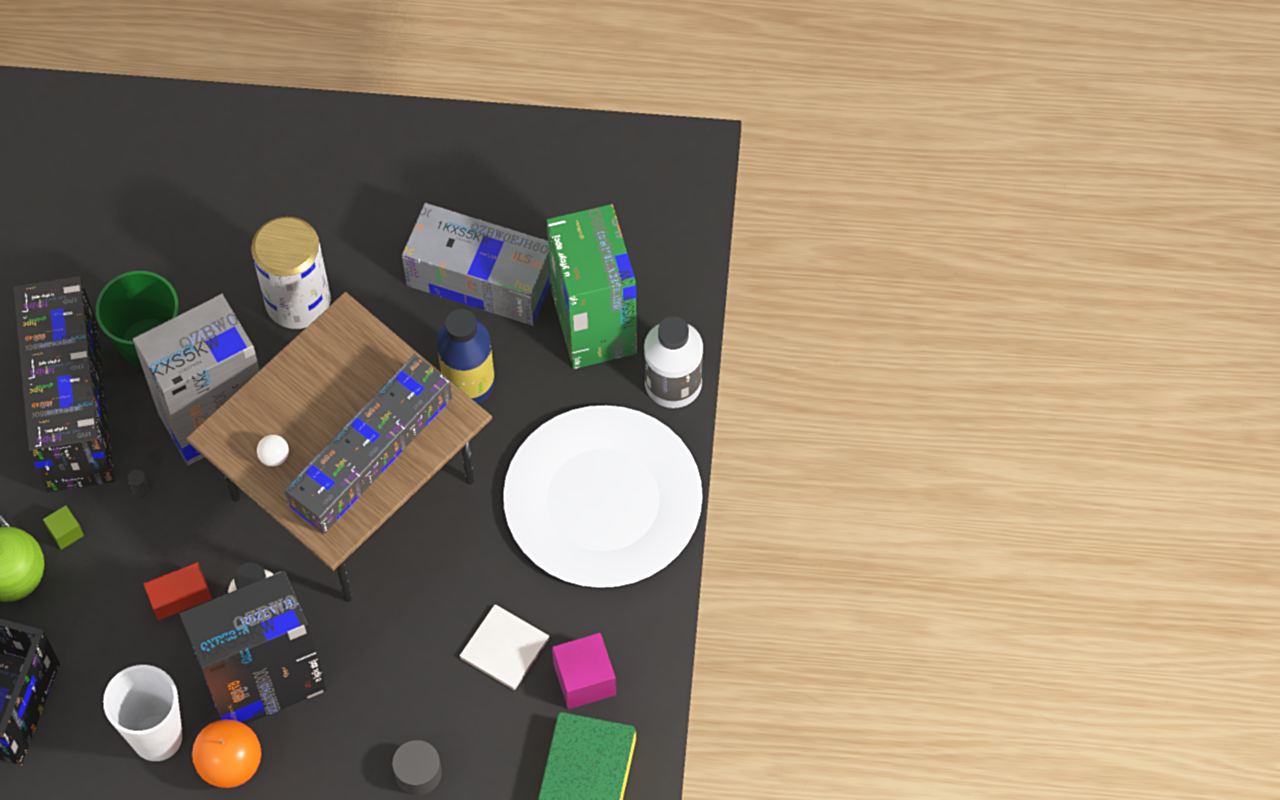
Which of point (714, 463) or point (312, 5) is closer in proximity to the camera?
point (714, 463)

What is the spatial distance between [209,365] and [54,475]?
0.22m

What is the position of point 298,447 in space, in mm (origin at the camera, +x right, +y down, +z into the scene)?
(-320, 45, 2921)

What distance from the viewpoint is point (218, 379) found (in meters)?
2.96

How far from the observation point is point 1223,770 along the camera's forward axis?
11.979ft

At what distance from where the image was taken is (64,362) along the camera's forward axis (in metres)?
3.01

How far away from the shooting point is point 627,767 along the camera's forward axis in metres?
2.91

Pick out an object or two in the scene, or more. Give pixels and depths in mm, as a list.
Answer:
- ball (272, 450): 2889 mm

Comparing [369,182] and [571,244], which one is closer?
[571,244]

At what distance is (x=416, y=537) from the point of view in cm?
303.9

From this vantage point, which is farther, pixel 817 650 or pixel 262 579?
pixel 817 650

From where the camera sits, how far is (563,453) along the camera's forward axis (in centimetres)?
306.9

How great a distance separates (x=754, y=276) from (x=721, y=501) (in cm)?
31.4

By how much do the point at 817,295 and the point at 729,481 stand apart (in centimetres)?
28.1

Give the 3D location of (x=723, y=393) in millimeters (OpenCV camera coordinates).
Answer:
(104, -8, 3869)

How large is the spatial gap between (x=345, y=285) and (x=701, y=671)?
2.614 ft

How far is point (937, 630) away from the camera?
373.0 centimetres

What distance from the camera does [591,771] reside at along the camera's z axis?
9.516 ft
